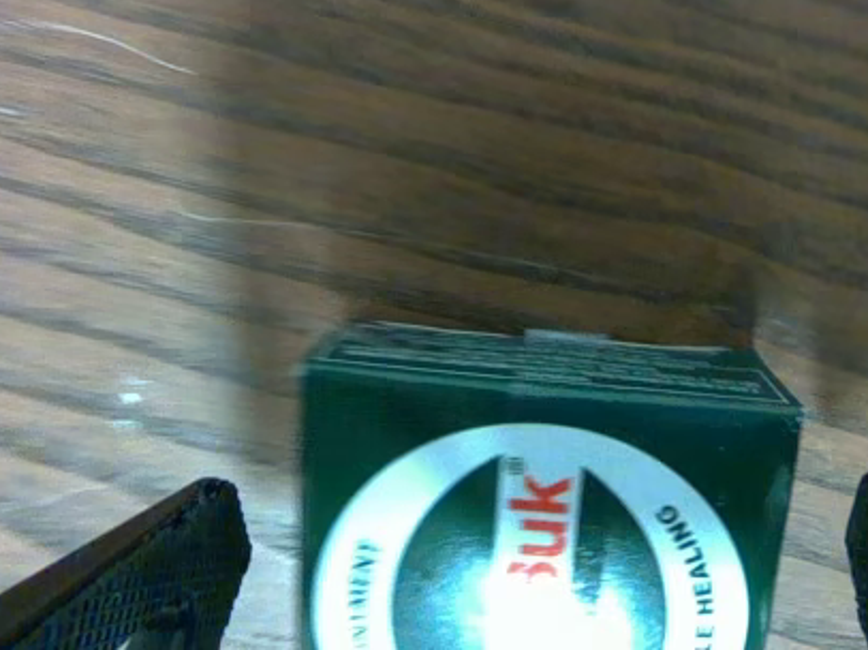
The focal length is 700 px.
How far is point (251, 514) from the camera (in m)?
0.115
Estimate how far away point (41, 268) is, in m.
0.107
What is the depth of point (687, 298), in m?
0.106
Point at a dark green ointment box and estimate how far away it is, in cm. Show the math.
Position in the image: (550, 471)
Edges: (304, 486), (789, 486)
Apparent size = 789 - 304 = 485 px
True size ≈ 6.0 cm
Depth = focal length * true size / apparent size = 700 * 6.0 / 485 = 8.7 cm
